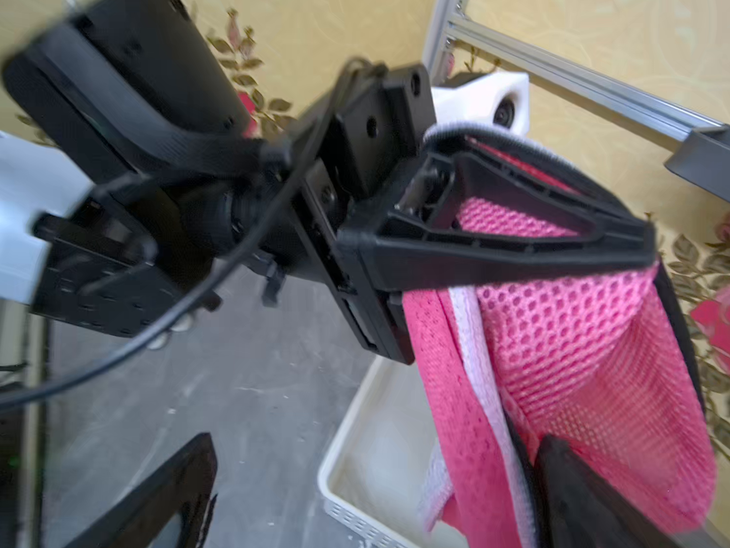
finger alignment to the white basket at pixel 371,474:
left 0.001 m; down 0.335 m
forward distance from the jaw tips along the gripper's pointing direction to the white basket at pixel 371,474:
0.208 m
